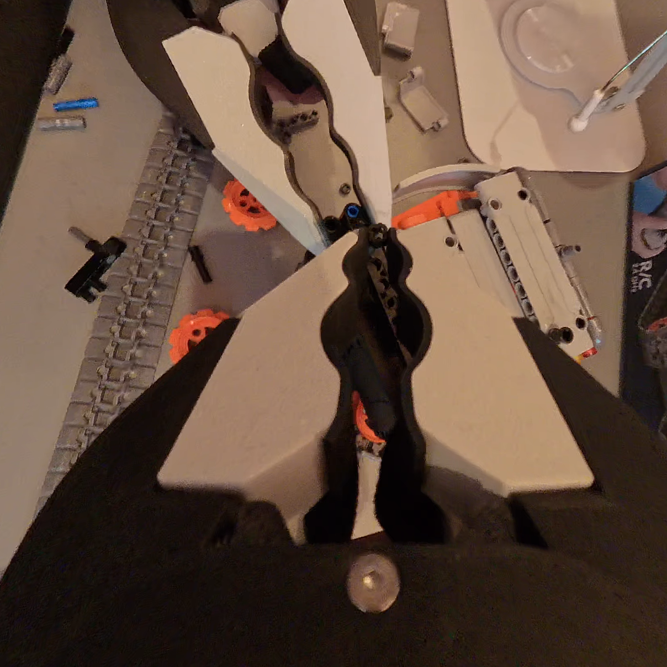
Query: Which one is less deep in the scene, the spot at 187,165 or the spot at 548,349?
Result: the spot at 548,349
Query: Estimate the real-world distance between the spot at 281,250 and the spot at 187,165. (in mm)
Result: ~79 mm
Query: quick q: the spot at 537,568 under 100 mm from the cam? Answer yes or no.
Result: yes
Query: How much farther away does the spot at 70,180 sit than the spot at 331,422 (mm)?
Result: ~203 mm
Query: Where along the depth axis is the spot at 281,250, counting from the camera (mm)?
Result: ~293 mm
